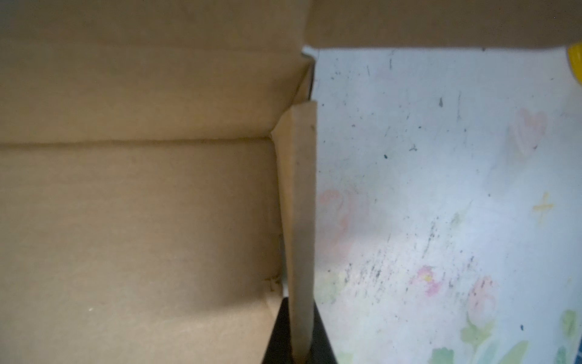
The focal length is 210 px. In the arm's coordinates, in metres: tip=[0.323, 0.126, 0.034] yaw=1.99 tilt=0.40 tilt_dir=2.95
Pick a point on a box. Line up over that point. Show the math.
Box: at (158, 135)
Going straight down, the gripper lands at: (286, 284)
Gap right in the image ≈ -0.054 m
Gap up in the image ≈ 0.073 m
Image right, in the arm's axes = (cos(yaw), sin(yaw)) = (cos(1.99), sin(1.99)) = (-0.407, 0.913)
Image up, in the arm's axes = (-sin(yaw), cos(yaw)) = (-0.913, -0.407)
Move = gap right · image right + gap up · image up = -0.054 · (-0.407, 0.913) + 0.073 · (-0.913, -0.407) = (-0.045, -0.079) m
Goal = tip + move = (0.323, 0.126) + (-0.045, -0.079) = (0.278, 0.047) m
Distance to move = √((-0.045)² + (-0.079)²) = 0.091 m
Lined up before the move (within 0.02 m)? 0.091 ≥ 0.02, so no
